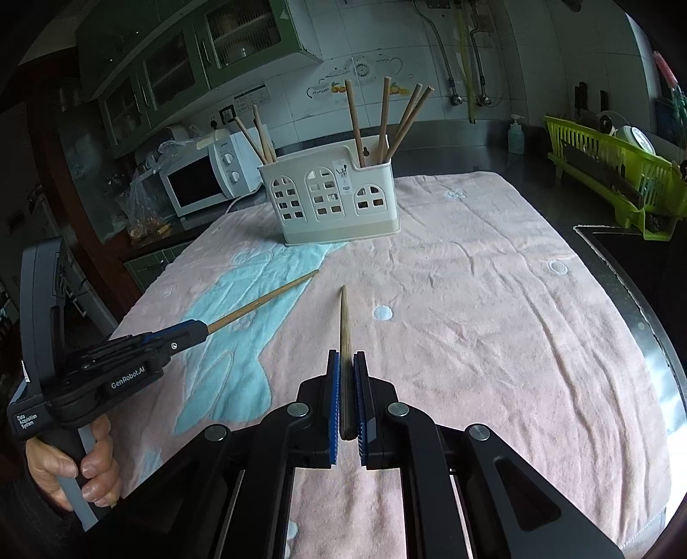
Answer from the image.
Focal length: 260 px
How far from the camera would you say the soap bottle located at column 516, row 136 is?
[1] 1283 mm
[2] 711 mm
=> [2] 711 mm
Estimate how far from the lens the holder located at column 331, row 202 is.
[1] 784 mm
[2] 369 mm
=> [2] 369 mm
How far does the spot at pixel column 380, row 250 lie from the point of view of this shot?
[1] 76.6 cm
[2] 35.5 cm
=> [2] 35.5 cm
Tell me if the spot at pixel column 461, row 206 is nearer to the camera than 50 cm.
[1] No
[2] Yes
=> [2] Yes
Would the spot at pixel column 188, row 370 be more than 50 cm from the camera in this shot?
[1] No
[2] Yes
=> [1] No
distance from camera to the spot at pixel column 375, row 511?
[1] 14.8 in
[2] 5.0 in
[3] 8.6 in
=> [2] 5.0 in
